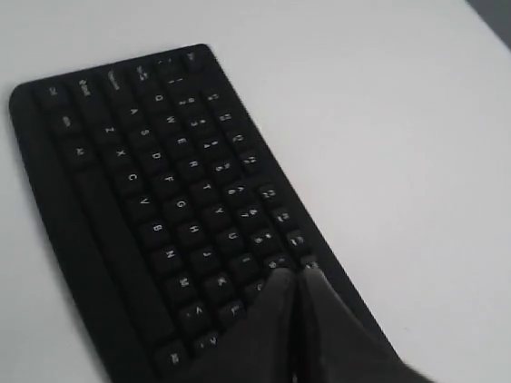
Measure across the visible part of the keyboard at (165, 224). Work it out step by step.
Real span ≈ 14.5 cm
Edge pixels: (60, 265), (286, 178)
Span in the image = √((286 − 60)² + (265 − 178)²) = 242 px
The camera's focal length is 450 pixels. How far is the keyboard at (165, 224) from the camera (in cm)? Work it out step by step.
Distance from the camera = focal length × real span ÷ span in the image = 450 × 14.5 ÷ 242 = 27.0 cm
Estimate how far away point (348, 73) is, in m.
0.396
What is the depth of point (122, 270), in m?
0.250
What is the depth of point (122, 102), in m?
0.298
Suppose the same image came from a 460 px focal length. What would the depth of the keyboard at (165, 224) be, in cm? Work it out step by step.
Distance from the camera = focal length × real span ÷ span in the image = 460 × 14.5 ÷ 242 = 27.6 cm
